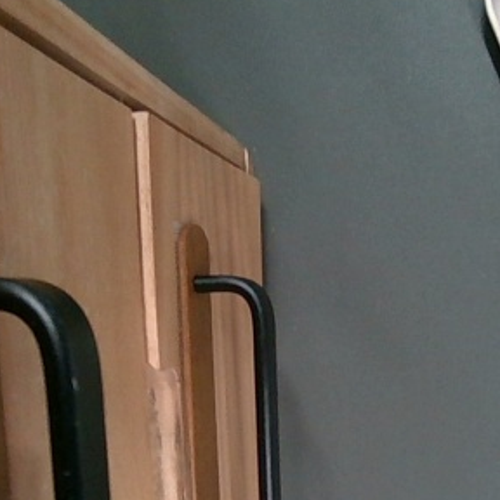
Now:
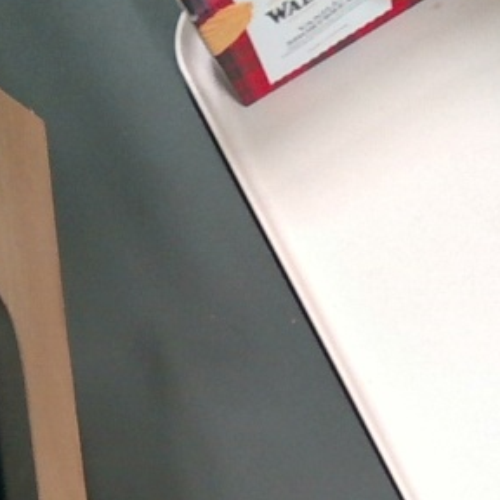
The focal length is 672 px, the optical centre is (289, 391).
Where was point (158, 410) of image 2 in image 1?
[417, 367]
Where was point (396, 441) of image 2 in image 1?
out of view
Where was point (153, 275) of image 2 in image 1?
[426, 229]
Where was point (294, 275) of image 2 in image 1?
out of view
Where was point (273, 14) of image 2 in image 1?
out of view
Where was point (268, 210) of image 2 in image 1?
out of view
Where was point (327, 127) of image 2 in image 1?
out of view
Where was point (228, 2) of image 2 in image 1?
out of view
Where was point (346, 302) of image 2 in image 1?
out of view
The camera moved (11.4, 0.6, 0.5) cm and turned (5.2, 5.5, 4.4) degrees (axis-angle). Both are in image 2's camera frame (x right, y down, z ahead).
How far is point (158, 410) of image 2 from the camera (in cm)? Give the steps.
In image 1: (417, 367)
Lens distortion: small
Without the rotation = (417, 367) rotated by (-5.2, -5.5, -4.4) degrees = (351, 421)
Parallax in x = 351 - 158 = 193 px
Pixels from centre = 351 - 289 = 62 px
Depth = (focal length * move right - pixels from centre * move ahead) / parallax = (672 * 11.4 - 62 * 0.5) / 193 = (7660.8 - 31) / 193 = 7629.8 / 193 = 39.5 cm
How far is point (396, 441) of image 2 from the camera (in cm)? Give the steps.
In image 1: out of view, so can't triangulate
Estimated depth ~ 37.7 cm
